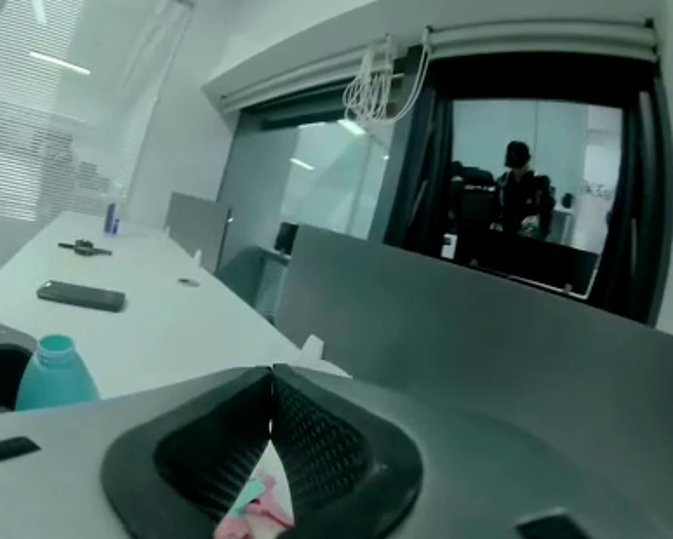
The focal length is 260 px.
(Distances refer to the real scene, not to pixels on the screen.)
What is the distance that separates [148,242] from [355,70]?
1.102 metres

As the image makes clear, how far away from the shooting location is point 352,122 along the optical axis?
1.225m

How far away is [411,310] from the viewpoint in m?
0.373

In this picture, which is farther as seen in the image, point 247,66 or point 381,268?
point 247,66

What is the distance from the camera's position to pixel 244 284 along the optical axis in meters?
1.740

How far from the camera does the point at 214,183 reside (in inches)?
64.54

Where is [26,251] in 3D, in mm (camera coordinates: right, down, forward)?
(-784, -22, 389)

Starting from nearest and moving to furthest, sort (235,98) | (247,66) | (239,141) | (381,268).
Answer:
(381,268), (247,66), (235,98), (239,141)

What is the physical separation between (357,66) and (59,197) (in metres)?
1.679

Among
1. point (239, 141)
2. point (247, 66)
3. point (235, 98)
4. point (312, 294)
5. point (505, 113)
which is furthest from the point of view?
point (239, 141)

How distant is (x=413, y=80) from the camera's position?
77.4 cm

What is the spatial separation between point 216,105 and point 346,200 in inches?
45.66

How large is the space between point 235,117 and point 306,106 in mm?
588

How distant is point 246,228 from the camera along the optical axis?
1612 millimetres

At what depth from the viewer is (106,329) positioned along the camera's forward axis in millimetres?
328

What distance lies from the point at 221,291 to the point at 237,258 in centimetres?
102.3

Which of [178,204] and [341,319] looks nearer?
[341,319]

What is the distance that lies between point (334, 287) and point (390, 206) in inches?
18.14

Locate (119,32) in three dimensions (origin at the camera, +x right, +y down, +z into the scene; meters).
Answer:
(-1.173, -1.369, 0.810)

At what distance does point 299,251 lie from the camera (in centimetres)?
52.0

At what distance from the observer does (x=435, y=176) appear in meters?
0.916

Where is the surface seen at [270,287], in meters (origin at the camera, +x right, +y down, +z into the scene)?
(-0.433, 0.127, 1.716)

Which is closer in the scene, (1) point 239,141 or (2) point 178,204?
(2) point 178,204
